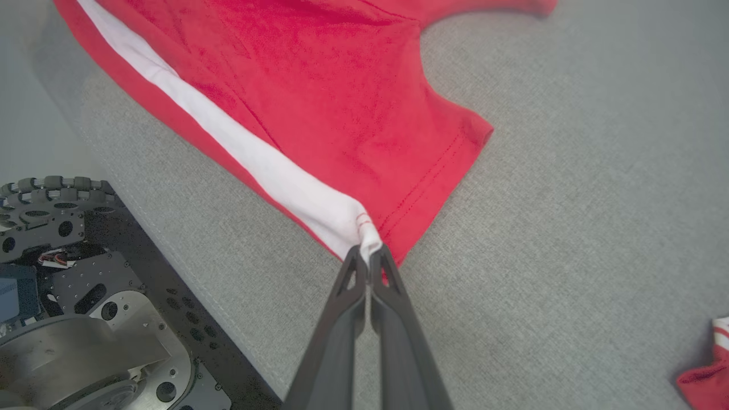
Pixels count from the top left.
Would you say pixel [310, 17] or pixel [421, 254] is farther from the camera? Pixel [310, 17]
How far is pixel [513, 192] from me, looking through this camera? 17.2 cm
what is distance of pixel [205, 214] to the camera 19.0 cm
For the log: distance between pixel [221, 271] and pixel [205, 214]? 4.2 cm
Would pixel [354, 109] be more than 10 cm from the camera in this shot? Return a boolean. True
